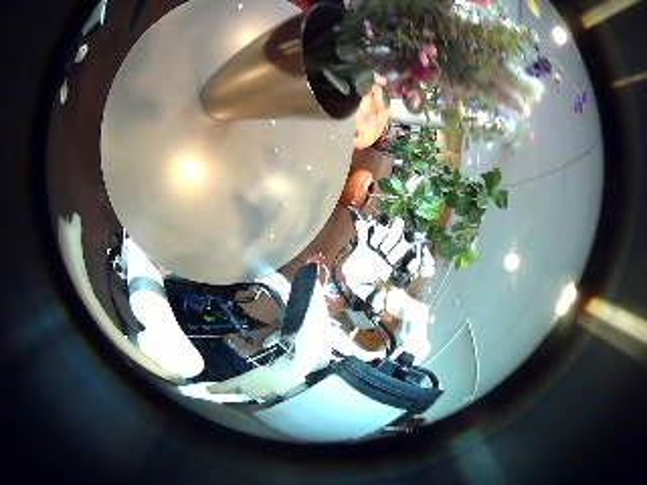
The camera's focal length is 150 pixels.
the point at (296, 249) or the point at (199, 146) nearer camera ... the point at (199, 146)
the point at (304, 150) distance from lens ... 504 millimetres
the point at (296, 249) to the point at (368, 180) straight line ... 1684 millimetres
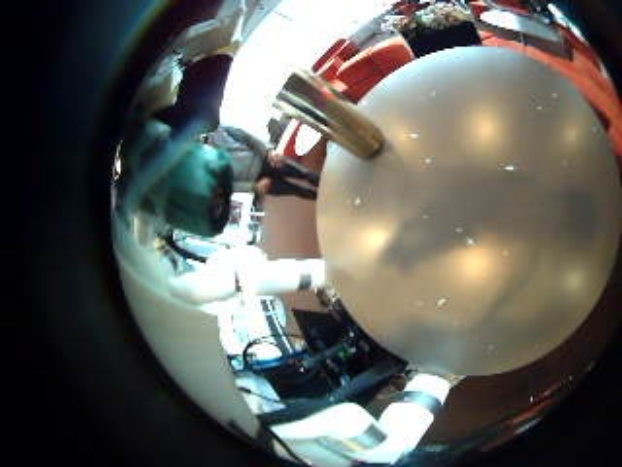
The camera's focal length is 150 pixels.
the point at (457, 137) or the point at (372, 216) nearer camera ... the point at (457, 137)
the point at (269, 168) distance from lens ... 1084 millimetres
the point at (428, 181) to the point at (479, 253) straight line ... 163 millimetres
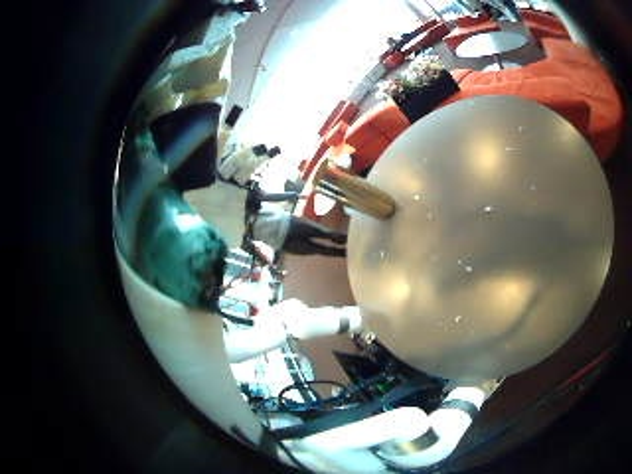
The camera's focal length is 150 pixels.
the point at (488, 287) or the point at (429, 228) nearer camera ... the point at (488, 287)
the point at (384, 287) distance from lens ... 435 millimetres
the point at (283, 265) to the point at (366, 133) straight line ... 4453 millimetres
